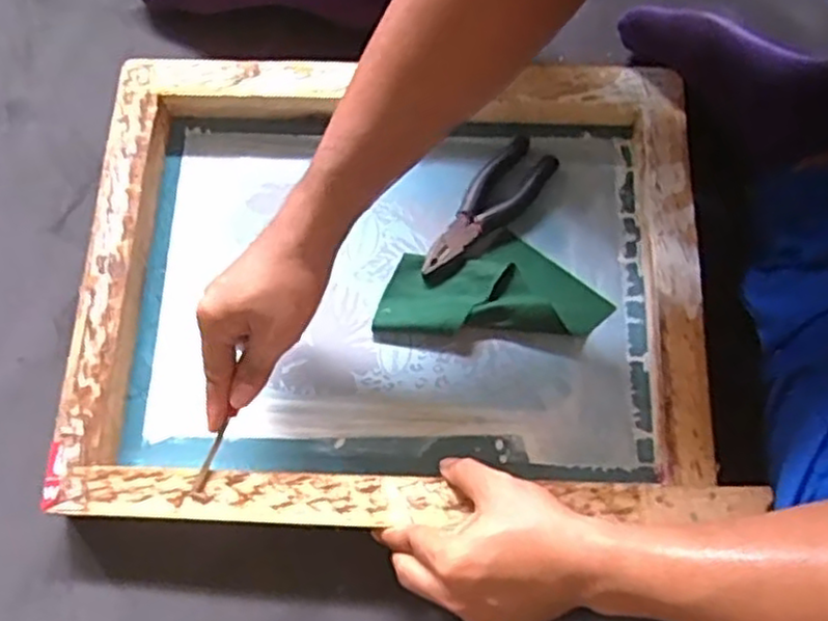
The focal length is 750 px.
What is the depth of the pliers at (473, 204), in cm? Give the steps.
Edges: (528, 147), (421, 273)
Physical span across the line of sight ≈ 13.8 cm
Span in pixels = √((528 - 421)² + (273 - 147)²) = 165 px
Distance from the camera = focal length · physical span / span in pixels = 750 · 13.8 / 165 = 62.7 cm
